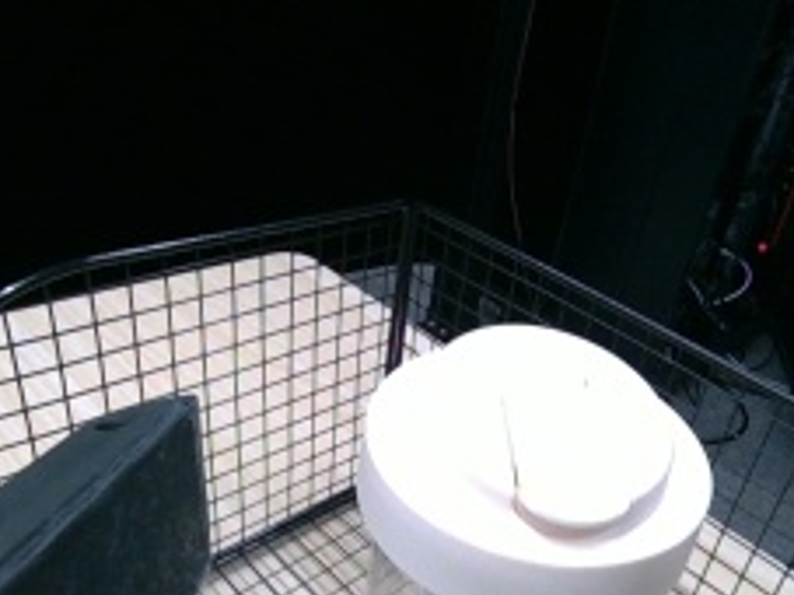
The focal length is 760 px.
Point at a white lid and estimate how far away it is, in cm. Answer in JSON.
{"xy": [533, 481], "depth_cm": 15.3}
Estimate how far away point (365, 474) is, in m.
0.171
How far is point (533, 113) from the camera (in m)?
1.562
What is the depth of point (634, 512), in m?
0.157
